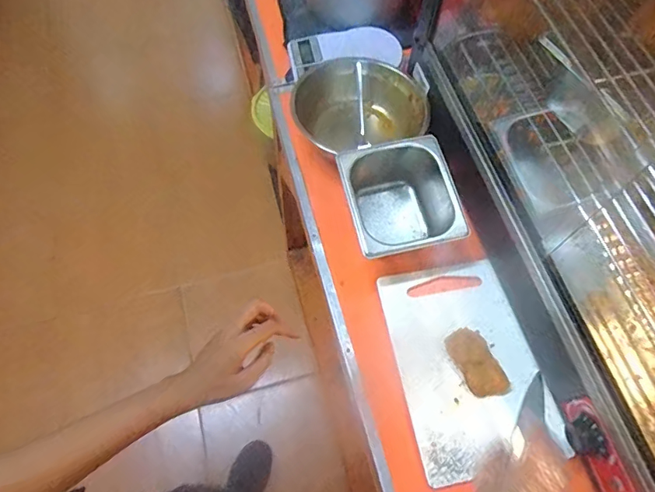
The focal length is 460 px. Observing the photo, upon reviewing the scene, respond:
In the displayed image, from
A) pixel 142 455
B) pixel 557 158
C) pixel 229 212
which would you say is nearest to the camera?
pixel 557 158

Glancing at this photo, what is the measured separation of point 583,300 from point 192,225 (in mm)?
1781

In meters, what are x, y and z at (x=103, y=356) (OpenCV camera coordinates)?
(-0.886, 0.436, 1.835)

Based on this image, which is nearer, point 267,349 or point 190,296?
point 267,349

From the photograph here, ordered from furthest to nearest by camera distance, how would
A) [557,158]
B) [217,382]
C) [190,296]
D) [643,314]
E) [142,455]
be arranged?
1. [190,296]
2. [142,455]
3. [557,158]
4. [643,314]
5. [217,382]

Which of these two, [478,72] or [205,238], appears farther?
[205,238]

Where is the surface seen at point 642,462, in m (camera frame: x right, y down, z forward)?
(0.366, 0.250, 0.537)

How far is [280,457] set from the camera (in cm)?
142.2

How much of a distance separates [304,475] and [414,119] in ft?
3.603

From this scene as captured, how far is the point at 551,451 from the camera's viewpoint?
51.8 cm

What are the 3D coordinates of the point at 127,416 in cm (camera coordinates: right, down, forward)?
(-21.3, 18.2, 49.5)

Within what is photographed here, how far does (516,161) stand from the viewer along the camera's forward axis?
28.12 inches

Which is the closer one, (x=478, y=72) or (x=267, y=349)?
(x=267, y=349)

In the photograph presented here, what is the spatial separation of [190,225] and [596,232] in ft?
5.849

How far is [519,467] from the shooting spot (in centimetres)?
51.8

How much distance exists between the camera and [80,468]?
1.493 feet

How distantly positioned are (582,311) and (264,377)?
3.527ft

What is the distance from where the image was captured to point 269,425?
1.457 metres

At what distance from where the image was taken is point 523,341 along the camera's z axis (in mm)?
705

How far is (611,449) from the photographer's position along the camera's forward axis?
55.6 cm

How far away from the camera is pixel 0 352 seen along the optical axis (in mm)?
1872

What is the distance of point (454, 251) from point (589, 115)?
0.272 metres

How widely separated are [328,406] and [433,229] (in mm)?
920
